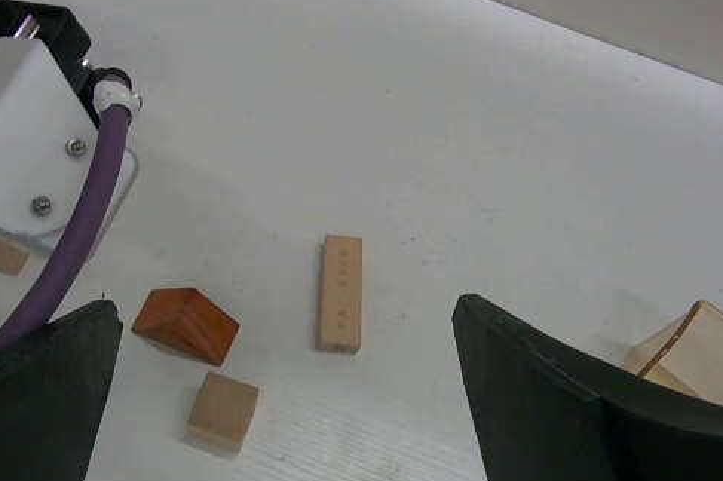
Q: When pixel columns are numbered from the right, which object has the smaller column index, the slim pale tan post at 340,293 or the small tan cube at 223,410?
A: The slim pale tan post
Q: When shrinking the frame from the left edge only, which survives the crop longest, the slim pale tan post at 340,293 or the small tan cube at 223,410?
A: The slim pale tan post
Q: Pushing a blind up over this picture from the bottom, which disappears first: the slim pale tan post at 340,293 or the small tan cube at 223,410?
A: The small tan cube
